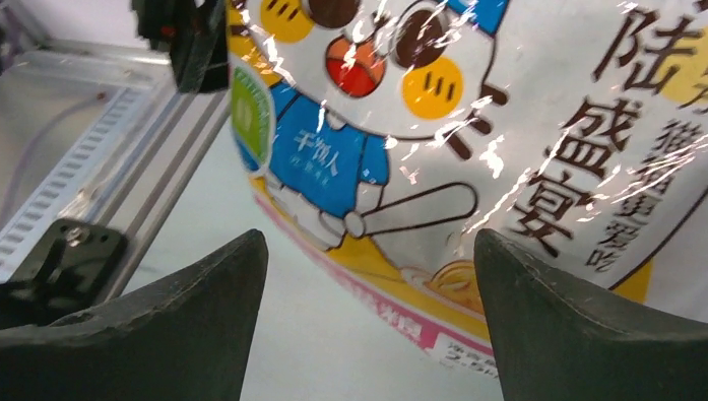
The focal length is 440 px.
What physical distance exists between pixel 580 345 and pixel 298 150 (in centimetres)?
13.9

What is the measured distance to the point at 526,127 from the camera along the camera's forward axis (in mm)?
133

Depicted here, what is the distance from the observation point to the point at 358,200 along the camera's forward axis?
17.5cm

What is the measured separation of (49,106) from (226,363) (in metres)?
0.471

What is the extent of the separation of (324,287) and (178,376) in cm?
22.5

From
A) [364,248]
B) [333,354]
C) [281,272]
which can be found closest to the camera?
[364,248]

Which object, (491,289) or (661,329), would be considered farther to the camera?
(491,289)

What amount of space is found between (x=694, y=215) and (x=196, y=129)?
1.273 ft

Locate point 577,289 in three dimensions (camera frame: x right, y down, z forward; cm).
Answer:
(4.6, 1.8, 8.9)

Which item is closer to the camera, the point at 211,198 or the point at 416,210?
the point at 416,210

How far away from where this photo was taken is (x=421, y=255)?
163 millimetres

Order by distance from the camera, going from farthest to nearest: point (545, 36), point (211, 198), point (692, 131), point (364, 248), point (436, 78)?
point (211, 198) > point (364, 248) > point (436, 78) > point (545, 36) > point (692, 131)

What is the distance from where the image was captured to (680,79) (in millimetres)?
108

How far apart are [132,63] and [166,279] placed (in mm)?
459

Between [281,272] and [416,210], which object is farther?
[281,272]

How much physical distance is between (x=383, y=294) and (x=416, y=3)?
123 millimetres

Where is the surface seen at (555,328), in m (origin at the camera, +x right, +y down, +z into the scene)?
(0.040, 0.025, 0.085)

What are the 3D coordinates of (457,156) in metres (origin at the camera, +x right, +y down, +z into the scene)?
(0.035, -0.015, 0.148)

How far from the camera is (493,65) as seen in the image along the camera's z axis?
140 millimetres

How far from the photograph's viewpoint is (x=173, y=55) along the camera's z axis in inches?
9.70

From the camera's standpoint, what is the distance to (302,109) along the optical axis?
0.183 metres

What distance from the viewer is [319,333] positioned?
0.295 meters

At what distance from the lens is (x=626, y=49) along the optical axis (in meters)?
0.115
